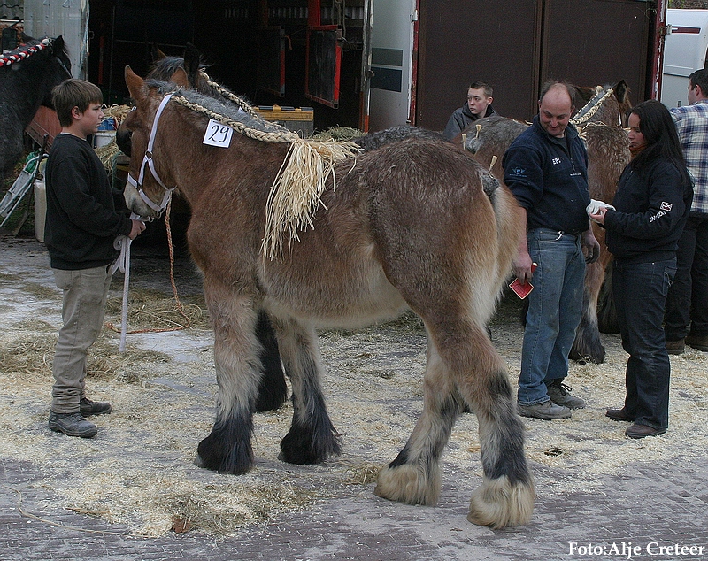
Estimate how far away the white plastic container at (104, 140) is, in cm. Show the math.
Endpoints: (94, 138), (114, 138)
Actual size ≈ 22.5 cm
Size in pixels = 114 − 94 = 20 px
Focal length ≈ 780 px
Distance from the camera = focal length × actual size / size in pixels = 780 × 22.5 / 20 = 877.5 cm
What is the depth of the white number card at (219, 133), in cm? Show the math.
Endpoints: (205, 130), (231, 138)
Actual size ≈ 14.5 cm
Size in pixels = √((231 − 205)² + (138 − 130)²) = 27 px
Distance from the camera = focal length × actual size / size in pixels = 780 × 14.5 / 27 = 418.9 cm
